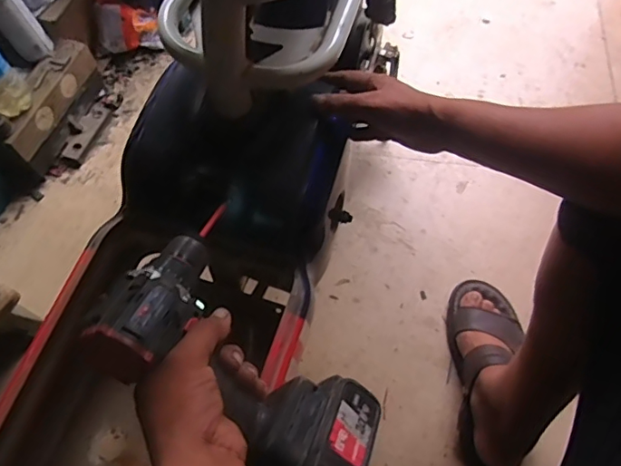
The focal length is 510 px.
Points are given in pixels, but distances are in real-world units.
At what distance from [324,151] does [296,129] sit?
0.044 metres

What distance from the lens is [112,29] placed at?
3.581ft

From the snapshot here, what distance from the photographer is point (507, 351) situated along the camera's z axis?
0.727 meters

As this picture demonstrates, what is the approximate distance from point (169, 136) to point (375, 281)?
45.6 centimetres

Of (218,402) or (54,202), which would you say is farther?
(54,202)

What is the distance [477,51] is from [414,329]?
680 millimetres

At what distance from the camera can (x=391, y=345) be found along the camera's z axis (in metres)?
0.828

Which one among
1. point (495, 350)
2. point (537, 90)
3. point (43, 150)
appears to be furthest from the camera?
point (537, 90)

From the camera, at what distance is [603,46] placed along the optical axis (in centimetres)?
115.0

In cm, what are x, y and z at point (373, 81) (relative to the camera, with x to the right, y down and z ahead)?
(6.9, -16.5, 55.3)

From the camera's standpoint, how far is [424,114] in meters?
0.494

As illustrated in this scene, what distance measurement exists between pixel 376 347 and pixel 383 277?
121 millimetres

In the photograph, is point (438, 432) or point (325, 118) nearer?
point (325, 118)

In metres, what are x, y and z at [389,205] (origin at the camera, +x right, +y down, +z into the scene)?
(0.148, -0.051, 0.948)

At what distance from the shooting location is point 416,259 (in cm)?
89.5

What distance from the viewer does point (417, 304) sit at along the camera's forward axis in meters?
0.859

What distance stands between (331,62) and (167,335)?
296 millimetres

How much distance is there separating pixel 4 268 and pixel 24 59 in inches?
15.04

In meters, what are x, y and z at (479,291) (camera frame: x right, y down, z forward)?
(0.274, 0.095, 0.820)

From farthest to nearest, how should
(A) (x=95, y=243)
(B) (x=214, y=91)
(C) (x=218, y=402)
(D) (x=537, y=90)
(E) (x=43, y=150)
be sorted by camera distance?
(D) (x=537, y=90) > (E) (x=43, y=150) > (A) (x=95, y=243) > (B) (x=214, y=91) > (C) (x=218, y=402)

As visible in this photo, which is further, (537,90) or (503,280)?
(537,90)

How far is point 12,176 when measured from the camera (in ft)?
3.265

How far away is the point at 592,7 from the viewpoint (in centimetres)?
123.3
